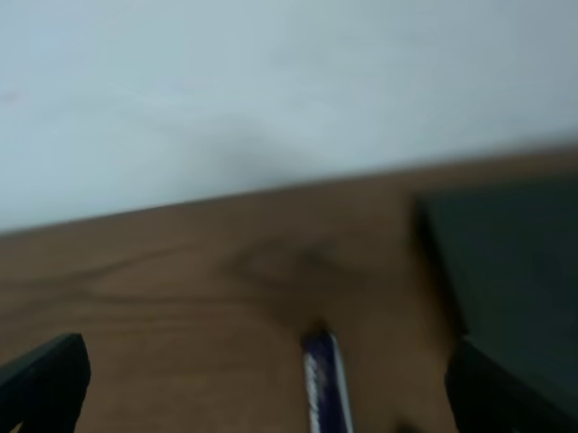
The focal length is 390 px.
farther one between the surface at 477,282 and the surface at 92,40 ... surface at 92,40
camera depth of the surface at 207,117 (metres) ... 0.43
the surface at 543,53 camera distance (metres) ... 0.44
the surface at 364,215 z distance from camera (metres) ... 0.44
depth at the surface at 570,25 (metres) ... 0.42
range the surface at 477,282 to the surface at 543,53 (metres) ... 0.30
